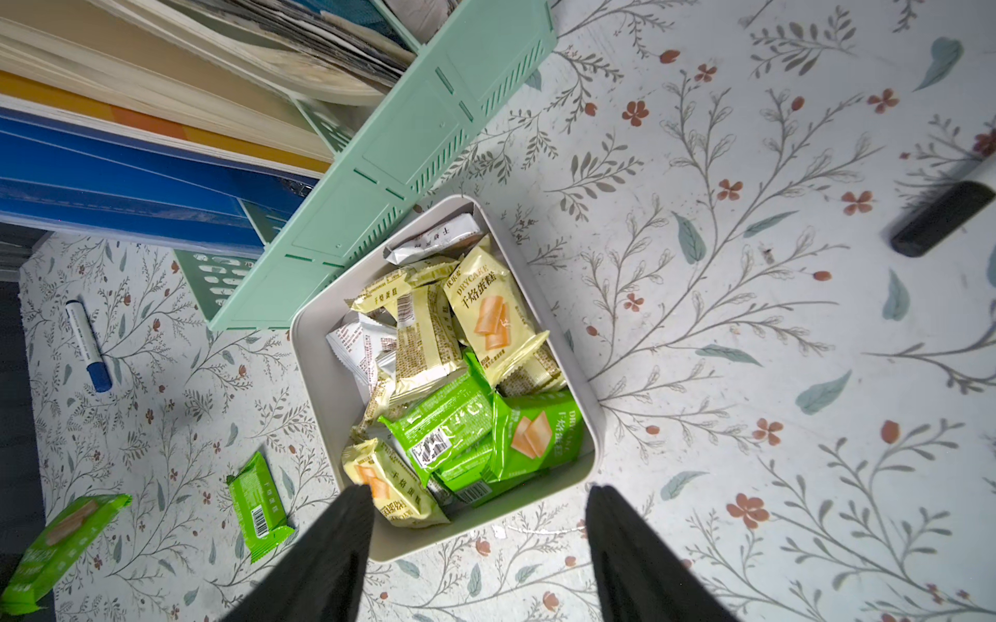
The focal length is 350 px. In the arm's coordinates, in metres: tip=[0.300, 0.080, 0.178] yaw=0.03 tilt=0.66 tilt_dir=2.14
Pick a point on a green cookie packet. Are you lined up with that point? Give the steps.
Green cookie packet: pixel (257, 504)
Going straight down, the gripper lands at: (566, 409)
Offset right in the image ≈ -0.298 m
Offset up in the image ≈ -0.108 m
Image right, in the arm's axes = (cos(yaw), sin(yaw)) = (cos(0.03), sin(0.03)) = (1.000, 0.030)
Image up, in the arm's axes = (-sin(yaw), cos(yaw)) = (-0.030, 1.000)
Move = offset right × image right + offset up × image up = -0.298 × (1.000, 0.030) + (-0.108) × (-0.030, 1.000) = (-0.295, -0.117) m
New position = tip + move = (0.300, 0.080) + (-0.295, -0.117) = (0.005, -0.037) m
Length of the move = √((-0.295)² + (-0.117)²) = 0.317 m
Lined up (within 0.02 m)? 0.317 ≥ 0.02, so no
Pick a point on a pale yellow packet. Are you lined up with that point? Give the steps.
Pale yellow packet: pixel (482, 290)
Going straight down, the gripper lands at: (566, 409)
Offset right in the image ≈ -0.050 m
Offset up in the image ≈ 0.073 m
Image right, in the arm's axes = (cos(yaw), sin(yaw)) = (cos(0.03), sin(0.03)) = (1.000, 0.030)
Image up, in the arm's axes = (-sin(yaw), cos(yaw)) = (-0.030, 1.000)
Move = offset right × image right + offset up × image up = -0.050 × (1.000, 0.030) + 0.073 × (-0.030, 1.000) = (-0.052, 0.071) m
New position = tip + move = (0.300, 0.080) + (-0.052, 0.071) = (0.248, 0.151) m
Length of the move = √((-0.052)² + 0.071²) = 0.088 m
Lined up (within 0.02 m)? 0.088 ≥ 0.02, so no
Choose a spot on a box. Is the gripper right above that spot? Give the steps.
Box: pixel (330, 383)
Going straight down, the gripper lands at: (566, 409)
Offset right in the image ≈ -0.194 m
Offset up in the image ≈ 0.007 m
Image right, in the arm's axes = (cos(yaw), sin(yaw)) = (cos(0.03), sin(0.03)) = (1.000, 0.030)
Image up, in the arm's axes = (-sin(yaw), cos(yaw)) = (-0.030, 1.000)
Move = offset right × image right + offset up × image up = -0.194 × (1.000, 0.030) + 0.007 × (-0.030, 1.000) = (-0.194, 0.001) m
New position = tip + move = (0.300, 0.080) + (-0.194, 0.001) = (0.106, 0.081) m
Length of the move = √((-0.194)² + 0.001²) = 0.194 m
Lined up (within 0.02 m)? 0.194 ≥ 0.02, so no
